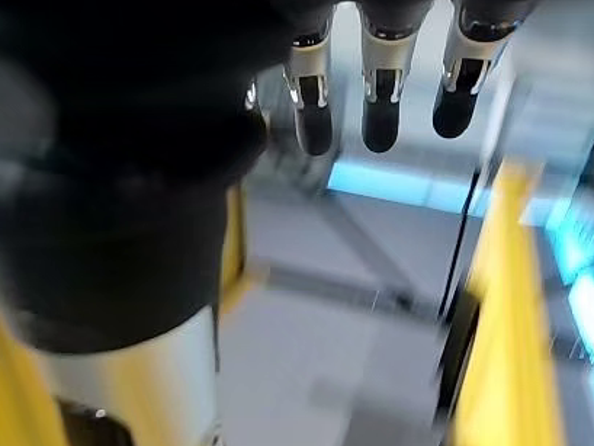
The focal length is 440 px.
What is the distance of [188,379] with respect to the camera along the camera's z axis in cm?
9.3

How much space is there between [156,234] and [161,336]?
0.074 feet

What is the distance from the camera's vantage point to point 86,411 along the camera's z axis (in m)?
0.090

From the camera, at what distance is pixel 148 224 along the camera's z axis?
0.067 metres

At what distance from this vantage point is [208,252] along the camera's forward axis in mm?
79

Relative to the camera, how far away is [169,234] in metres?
0.071

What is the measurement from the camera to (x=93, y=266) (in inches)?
2.73

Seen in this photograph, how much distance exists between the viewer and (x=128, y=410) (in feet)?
0.293

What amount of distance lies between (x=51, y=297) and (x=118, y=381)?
21 mm

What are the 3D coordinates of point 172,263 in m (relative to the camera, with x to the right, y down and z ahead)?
(-0.020, 0.007, 0.075)

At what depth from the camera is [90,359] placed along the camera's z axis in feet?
0.263

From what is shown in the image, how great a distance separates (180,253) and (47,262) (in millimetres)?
18

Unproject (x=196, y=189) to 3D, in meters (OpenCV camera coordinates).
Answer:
(-0.015, -0.005, 0.068)

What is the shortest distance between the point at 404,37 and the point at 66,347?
0.369 feet

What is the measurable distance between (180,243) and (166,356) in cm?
2.5

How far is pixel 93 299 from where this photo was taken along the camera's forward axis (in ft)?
0.240

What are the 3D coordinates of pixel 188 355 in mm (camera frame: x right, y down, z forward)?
(-21, 25, 89)
